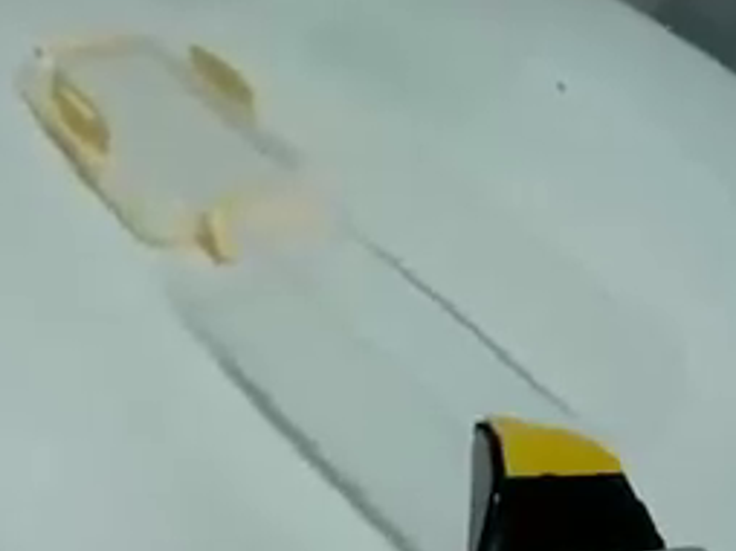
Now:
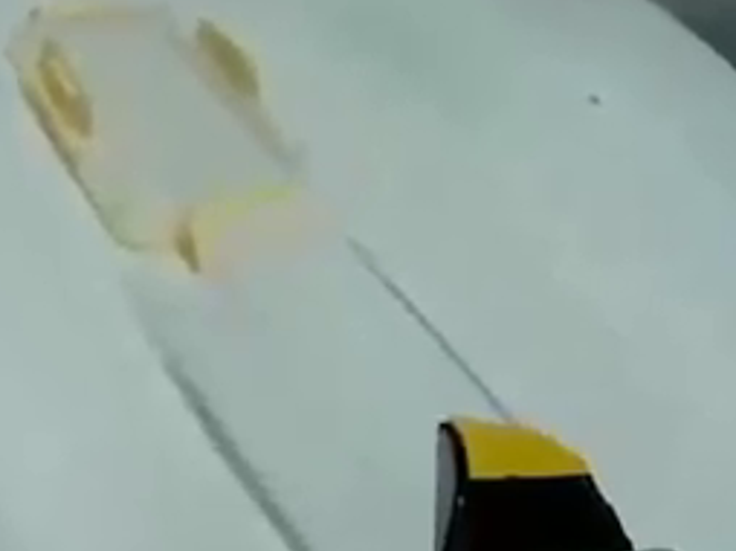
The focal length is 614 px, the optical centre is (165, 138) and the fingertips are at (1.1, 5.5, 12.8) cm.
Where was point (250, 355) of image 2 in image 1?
[279, 329]
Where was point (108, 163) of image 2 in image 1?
[123, 174]
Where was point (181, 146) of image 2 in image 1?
[189, 156]
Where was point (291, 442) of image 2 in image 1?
[329, 402]
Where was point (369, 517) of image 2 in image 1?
[415, 472]
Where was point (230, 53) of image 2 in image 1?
[224, 73]
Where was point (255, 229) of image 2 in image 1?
[267, 222]
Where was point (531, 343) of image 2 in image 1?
[533, 306]
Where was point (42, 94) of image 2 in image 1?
[57, 120]
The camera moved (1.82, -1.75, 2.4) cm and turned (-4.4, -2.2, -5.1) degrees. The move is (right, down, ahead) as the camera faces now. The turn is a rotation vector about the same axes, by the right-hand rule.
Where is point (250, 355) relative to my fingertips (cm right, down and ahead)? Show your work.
In image 1: (279, 329)
Lens distortion: small
With the camera's turn undone = (279, 329) rotated by (4.4, 2.2, 5.1) degrees = (286, 290)
Disparity in y = 290 - 355 = -65 px
Pixels from centre = 290 - 138 = 152 px
Depth = (focal length * move down - pixels from centre * move ahead) / disparity = (614 * (-1.75) - 152 * 2.4) / (-65) = (-1074.5 - 364.8) / (-65) = -1439.3 / (-65) = 22.1 cm
Right of the camera ≈ 3.2 cm
Down from the camera ≈ 8.3 cm
Offset = (right, down, depth) - fingertips = (3.2, 8.3, 22.1) - (1.1, 5.5, 12.8) = (2.1, 2.8, 9.3) cm
Would closing now pinch that exact spot? no
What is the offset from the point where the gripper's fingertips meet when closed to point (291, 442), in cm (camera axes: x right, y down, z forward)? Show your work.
In image 1: (329, 402)
Lens distortion: large, but it has little effect on this depth
With the camera's turn undone = (329, 402) rotated by (4.4, 2.2, 5.1) degrees = (327, 364)
Disparity in y = 364 - 442 = -78 px
Pixels from centre = 364 - 138 = 226 px
Depth = (focal length * move down - pixels from centre * move ahead) / disparity = (614 * (-1.75) - 226 * 2.4) / (-78) = (-1074.5 - 542.4) / (-78) = -1616.9 / (-78) = 20.7 cm
Right of the camera ≈ 4.7 cm
Down from the camera ≈ 11.5 cm
Offset = (right, down, depth) - fingertips = (4.7, 11.5, 20.7) - (1.1, 5.5, 12.8) = (3.6, 6.0, 7.9) cm
Would closing now pinch that exact spot? no
